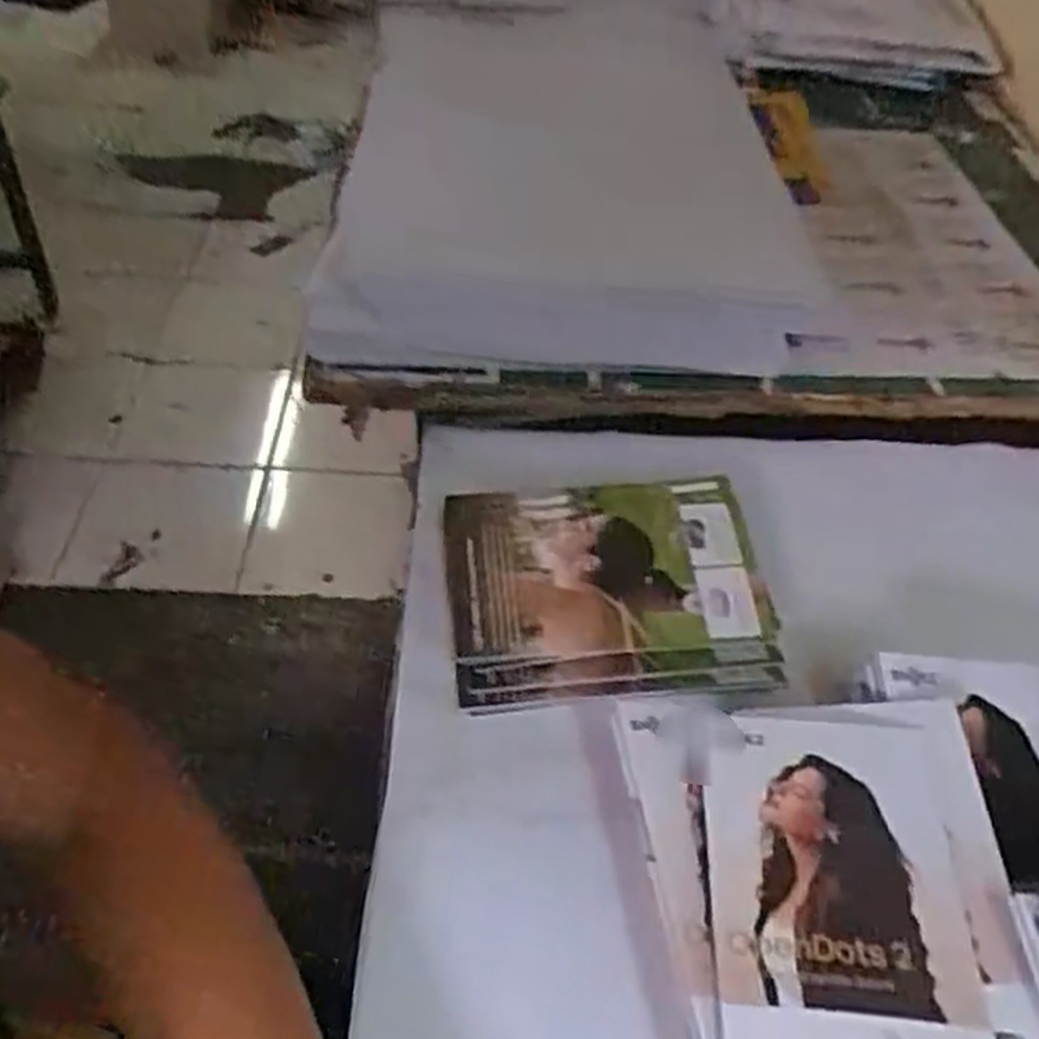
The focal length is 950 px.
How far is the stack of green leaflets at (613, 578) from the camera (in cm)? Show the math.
Endpoints: (450, 612), (769, 591)
Actual span: about 18.2 cm
Span in pixels = sqrt((769 - 450)^2 + (612 - 591)^2) = 320 px
Depth = focal length * actual span / span in pixels = 950 * 18.2 / 320 = 54.0 cm
